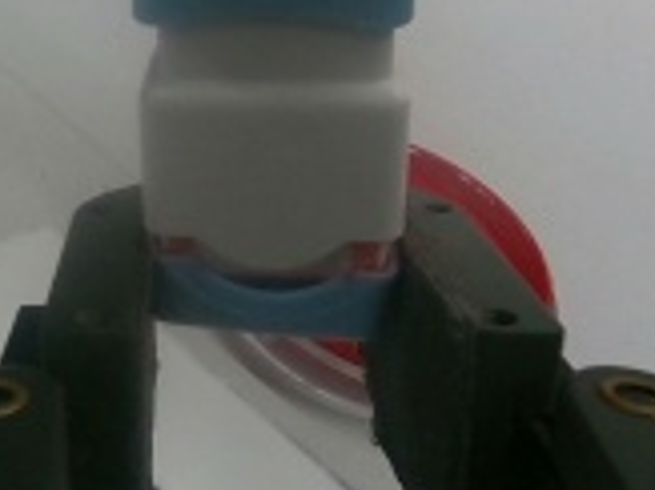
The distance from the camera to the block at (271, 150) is 85 millimetres.
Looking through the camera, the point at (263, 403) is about 172 millimetres away.
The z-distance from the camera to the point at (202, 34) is 81 millimetres.
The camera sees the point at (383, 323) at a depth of 93 millimetres.
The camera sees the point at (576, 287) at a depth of 234 millimetres.
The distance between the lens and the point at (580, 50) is 338 millimetres.
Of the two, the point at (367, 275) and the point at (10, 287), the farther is the point at (10, 287).
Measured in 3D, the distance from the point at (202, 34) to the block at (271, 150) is 13 millimetres.
